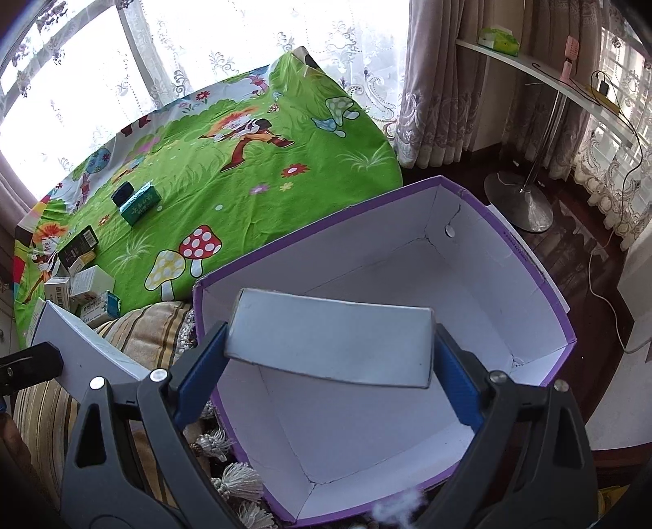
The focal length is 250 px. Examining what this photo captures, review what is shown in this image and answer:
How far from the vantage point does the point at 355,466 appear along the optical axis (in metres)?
0.196

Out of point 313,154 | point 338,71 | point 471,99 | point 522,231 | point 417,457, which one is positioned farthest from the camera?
point 522,231

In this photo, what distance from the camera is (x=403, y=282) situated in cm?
31.4

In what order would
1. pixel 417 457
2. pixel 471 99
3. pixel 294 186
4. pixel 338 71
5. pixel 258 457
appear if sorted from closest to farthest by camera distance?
pixel 258 457 < pixel 417 457 < pixel 294 186 < pixel 338 71 < pixel 471 99

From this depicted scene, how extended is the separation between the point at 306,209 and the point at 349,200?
0.153 feet

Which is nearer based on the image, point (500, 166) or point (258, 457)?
point (258, 457)

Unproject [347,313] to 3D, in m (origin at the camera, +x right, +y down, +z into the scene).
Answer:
(0.007, 0.025, 0.101)

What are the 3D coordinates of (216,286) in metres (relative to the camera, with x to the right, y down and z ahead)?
(-0.115, 0.034, 0.233)

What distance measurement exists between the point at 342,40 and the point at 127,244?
2.806ft

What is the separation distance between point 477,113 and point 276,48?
92.9 cm

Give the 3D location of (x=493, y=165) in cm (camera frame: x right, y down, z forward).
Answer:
(95.1, -50.6, 117.1)

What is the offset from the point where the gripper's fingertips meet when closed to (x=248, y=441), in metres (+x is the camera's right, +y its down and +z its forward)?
(-0.070, 0.123, 0.029)

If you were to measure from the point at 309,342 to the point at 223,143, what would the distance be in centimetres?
42.0

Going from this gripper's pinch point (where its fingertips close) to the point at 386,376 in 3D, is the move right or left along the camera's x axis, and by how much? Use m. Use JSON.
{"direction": "right", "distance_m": 0.020}

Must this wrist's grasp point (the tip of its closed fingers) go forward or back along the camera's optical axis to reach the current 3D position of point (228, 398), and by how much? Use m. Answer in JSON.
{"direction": "forward", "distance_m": 0.049}

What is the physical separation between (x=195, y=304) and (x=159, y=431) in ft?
0.605

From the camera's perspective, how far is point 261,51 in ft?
1.832

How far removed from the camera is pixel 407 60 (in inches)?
27.48

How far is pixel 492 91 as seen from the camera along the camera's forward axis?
82.1 centimetres

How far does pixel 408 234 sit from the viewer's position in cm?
32.8

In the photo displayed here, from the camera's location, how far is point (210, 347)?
8.6 cm

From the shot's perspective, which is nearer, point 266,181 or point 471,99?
point 266,181

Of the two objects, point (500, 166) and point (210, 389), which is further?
point (500, 166)

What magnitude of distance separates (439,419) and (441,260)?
0.210 meters

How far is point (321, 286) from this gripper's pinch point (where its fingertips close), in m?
0.190

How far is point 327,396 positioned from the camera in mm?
247

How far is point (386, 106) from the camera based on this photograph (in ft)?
3.131
